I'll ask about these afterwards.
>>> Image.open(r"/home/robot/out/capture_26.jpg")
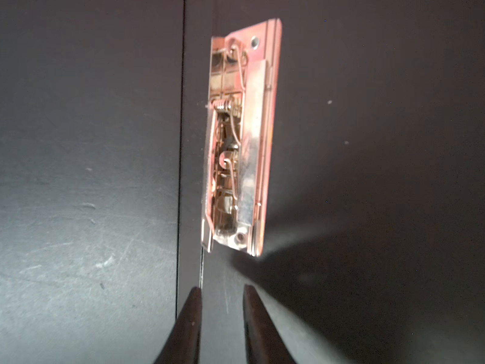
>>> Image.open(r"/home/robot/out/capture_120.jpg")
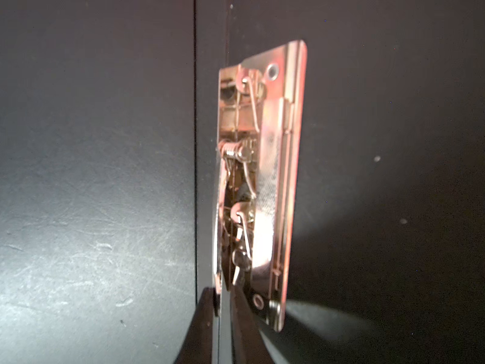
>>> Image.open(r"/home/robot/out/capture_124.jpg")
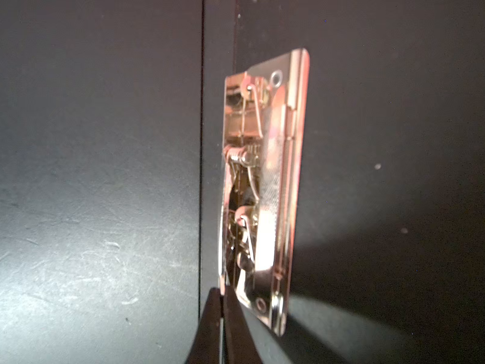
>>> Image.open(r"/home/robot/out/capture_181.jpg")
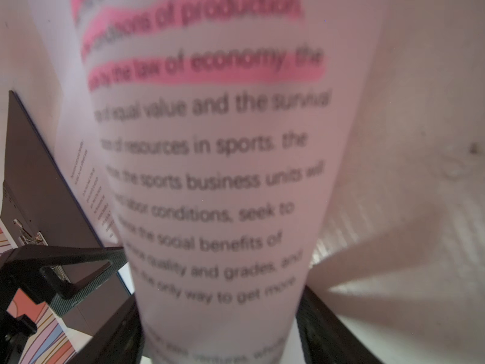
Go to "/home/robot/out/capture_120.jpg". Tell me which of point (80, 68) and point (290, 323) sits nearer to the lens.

point (80, 68)

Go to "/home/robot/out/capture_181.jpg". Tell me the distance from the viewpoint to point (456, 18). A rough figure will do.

5 centimeters

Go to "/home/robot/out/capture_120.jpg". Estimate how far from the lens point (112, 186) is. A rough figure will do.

9 centimeters

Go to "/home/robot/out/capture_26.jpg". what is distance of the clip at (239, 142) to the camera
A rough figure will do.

10 centimeters

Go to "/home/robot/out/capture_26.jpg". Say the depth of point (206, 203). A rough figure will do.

11 centimeters

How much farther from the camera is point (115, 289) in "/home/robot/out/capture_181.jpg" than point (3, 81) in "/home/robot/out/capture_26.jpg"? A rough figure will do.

13 centimeters

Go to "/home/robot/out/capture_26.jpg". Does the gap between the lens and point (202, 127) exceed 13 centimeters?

no

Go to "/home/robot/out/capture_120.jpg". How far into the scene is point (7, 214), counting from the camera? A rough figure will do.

9 centimeters

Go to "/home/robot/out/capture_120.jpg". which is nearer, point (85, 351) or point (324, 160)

point (324, 160)

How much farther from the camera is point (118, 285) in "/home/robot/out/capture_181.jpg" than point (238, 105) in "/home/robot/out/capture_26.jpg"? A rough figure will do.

11 centimeters

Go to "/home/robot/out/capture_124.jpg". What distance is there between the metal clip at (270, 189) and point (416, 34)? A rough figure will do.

6 centimeters

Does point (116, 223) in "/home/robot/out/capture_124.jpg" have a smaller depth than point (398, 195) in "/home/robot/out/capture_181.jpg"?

no

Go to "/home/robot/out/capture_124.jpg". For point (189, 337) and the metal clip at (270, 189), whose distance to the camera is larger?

point (189, 337)

